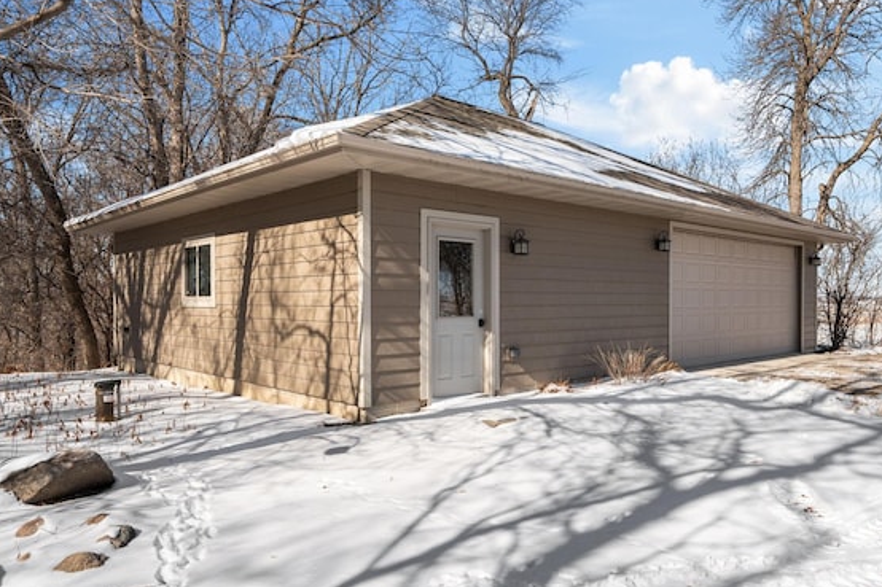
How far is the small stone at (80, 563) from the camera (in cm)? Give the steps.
Edge pixels: (53, 568), (108, 558)
Physical size: about 24.2 cm
Size in pixels = sqrt((108 - 53)^2 + (568 - 558)^2) = 56 px
Focal length: about 640 px
Distance = focal length * physical size / size in pixels = 640 * 24.2 / 56 = 276.6 cm
